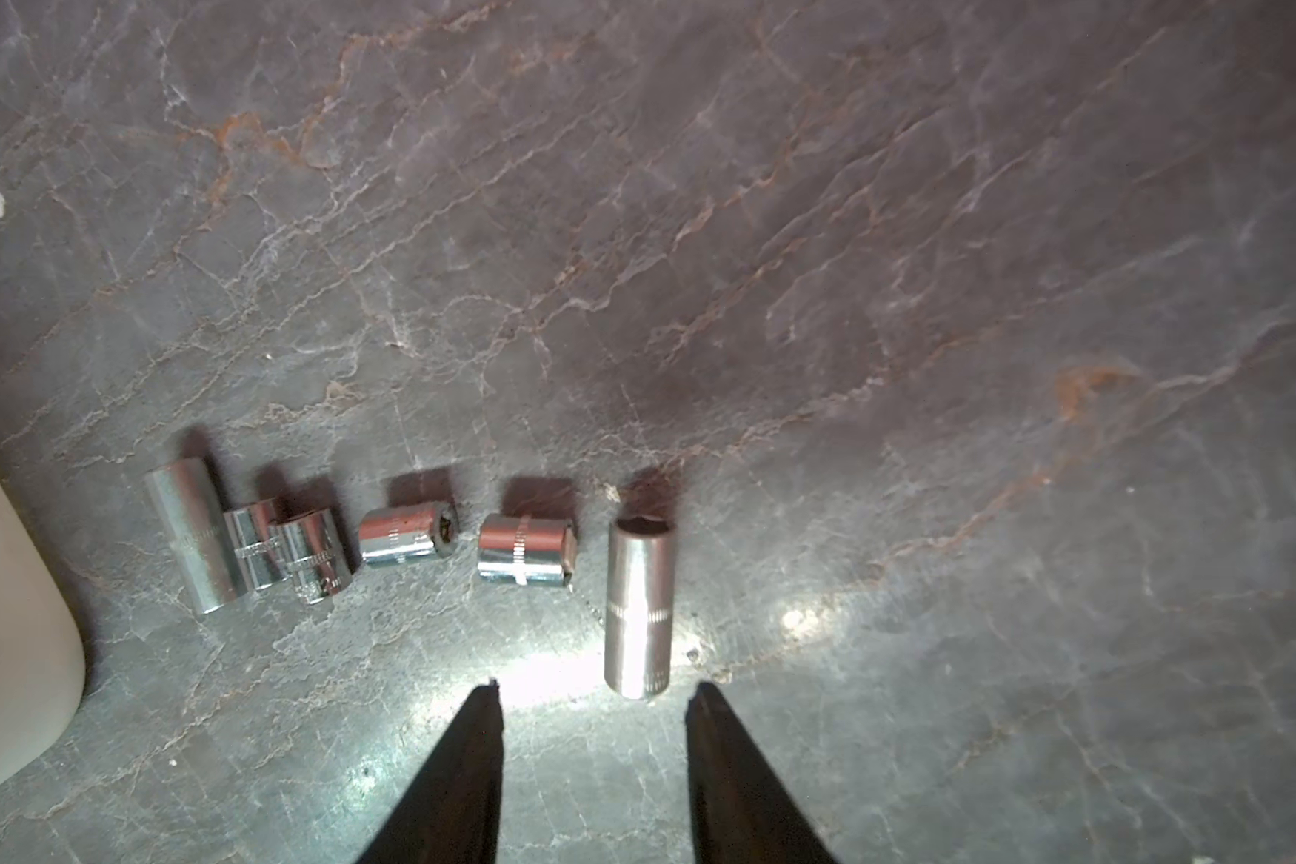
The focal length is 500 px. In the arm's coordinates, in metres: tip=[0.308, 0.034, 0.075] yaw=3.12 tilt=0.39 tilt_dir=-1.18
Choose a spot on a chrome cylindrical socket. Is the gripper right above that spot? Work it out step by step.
Chrome cylindrical socket: pixel (643, 538)
Where the gripper would land: (617, 608)
Offset right in the image ≈ 0.007 m
Offset up in the image ≈ 0.020 m
Image right, in the arm's axes = (cos(yaw), sin(yaw)) = (cos(3.12), sin(3.12)) = (-1.000, 0.022)
Image up, in the arm's axes = (-sin(yaw), cos(yaw)) = (-0.022, -1.000)
Move = offset right × image right + offset up × image up = 0.007 × (-1.000, 0.022) + 0.020 × (-0.022, -1.000) = (-0.007, -0.020) m
Target = tip + move = (0.308, 0.034) + (-0.007, -0.020) = (0.301, 0.014) m
Distance to move = √((-0.007)² + (-0.020)²) = 0.021 m
Lined up (within 0.02 m)? 0.021 ≥ 0.02, so no
